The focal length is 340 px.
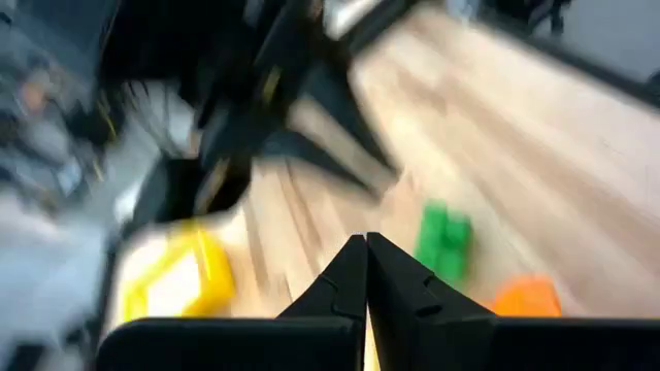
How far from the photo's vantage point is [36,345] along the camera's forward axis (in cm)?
245.8

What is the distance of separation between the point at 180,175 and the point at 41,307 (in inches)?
151.49

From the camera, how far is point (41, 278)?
3.232 meters

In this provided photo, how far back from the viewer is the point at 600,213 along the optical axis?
0.248m

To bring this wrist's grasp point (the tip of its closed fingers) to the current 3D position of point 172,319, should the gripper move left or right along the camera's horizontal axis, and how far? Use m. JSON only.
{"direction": "left", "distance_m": 0.027}

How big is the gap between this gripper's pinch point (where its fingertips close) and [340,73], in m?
0.089

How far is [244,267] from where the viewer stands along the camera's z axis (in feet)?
1.445

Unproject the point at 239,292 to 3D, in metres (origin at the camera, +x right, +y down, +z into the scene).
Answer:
(-0.118, 0.131, 0.421)

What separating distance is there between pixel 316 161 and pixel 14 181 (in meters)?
4.867

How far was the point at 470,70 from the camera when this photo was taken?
0.397m

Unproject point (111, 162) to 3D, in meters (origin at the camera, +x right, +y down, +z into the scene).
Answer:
(-2.614, -0.315, 3.915)

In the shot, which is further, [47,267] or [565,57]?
[47,267]

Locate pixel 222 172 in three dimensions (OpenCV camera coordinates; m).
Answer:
(-0.062, -0.009, 0.187)

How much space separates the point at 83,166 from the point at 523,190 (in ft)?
15.478

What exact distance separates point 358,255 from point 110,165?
4.600 meters

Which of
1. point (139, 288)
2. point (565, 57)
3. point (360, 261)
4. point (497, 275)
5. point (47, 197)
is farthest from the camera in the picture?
point (47, 197)

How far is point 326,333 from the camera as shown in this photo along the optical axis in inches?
1.39

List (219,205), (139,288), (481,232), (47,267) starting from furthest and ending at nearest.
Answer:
1. (47,267)
2. (139,288)
3. (481,232)
4. (219,205)

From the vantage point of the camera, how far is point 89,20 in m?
0.114

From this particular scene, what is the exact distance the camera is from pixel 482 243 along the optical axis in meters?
0.286

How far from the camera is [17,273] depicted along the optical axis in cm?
333.0

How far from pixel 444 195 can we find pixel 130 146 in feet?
14.216

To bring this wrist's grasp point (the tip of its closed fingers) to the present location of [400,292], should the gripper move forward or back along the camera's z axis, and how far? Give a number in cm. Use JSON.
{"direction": "back", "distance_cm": 4.2}

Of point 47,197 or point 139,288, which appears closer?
point 139,288

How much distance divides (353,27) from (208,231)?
1.374 ft

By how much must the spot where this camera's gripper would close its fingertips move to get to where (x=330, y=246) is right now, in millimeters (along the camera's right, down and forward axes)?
(-13, 46, 268)

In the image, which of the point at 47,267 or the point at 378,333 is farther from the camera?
the point at 47,267
